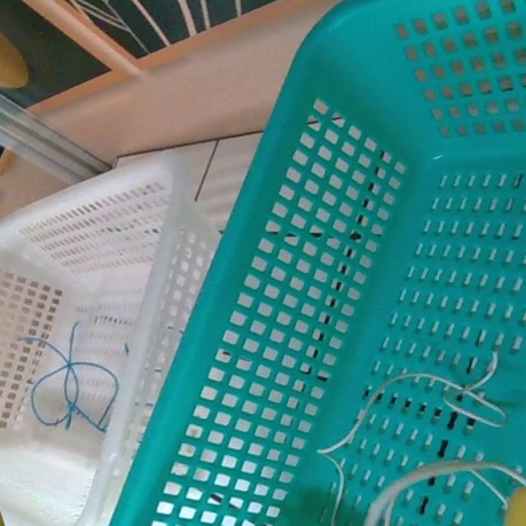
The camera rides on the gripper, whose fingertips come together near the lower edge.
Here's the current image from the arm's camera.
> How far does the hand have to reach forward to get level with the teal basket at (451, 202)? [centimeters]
That'd be 24.4 centimeters.
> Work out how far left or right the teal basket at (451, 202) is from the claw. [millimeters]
Should be 123 millimeters right.
